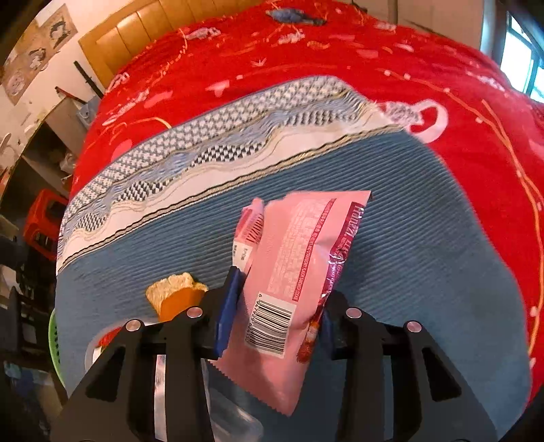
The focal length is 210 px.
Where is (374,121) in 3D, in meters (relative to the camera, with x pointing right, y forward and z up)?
(0.124, 0.217, 0.122)

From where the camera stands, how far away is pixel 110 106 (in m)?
0.583

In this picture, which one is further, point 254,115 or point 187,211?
point 254,115

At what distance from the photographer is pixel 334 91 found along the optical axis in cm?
26.0

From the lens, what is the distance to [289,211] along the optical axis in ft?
0.381

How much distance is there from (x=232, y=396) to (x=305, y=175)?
0.202 m

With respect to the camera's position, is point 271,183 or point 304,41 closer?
point 271,183

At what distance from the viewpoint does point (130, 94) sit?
577 mm

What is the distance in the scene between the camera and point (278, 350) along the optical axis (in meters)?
0.086

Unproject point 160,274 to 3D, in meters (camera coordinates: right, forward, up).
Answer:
(-0.107, 0.171, -0.052)

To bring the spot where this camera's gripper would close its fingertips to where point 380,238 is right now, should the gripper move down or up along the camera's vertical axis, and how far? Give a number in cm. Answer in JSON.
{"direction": "up", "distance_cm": 2.2}

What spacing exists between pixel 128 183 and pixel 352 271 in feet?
1.004

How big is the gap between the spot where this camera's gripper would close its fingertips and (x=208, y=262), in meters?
0.069

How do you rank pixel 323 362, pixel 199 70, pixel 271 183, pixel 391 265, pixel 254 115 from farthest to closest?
1. pixel 199 70
2. pixel 254 115
3. pixel 271 183
4. pixel 391 265
5. pixel 323 362

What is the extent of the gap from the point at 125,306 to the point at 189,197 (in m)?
0.137

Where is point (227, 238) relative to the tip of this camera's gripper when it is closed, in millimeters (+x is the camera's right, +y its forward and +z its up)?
(-41, 48, 20)

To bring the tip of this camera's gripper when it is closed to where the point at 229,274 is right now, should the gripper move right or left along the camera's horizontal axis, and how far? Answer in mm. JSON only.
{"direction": "left", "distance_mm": 25}

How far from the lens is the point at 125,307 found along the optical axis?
160 millimetres

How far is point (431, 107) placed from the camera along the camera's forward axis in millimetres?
224

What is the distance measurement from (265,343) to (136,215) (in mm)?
218

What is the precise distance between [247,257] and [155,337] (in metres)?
0.067

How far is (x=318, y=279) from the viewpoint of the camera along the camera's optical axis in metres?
0.091

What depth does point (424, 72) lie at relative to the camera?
0.281 m

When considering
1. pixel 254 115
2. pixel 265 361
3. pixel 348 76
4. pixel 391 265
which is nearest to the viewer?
pixel 265 361

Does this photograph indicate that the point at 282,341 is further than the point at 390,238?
No

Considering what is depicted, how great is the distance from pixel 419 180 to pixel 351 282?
0.121 meters

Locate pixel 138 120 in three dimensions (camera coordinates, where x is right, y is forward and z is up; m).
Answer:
(-0.308, 0.364, 0.227)
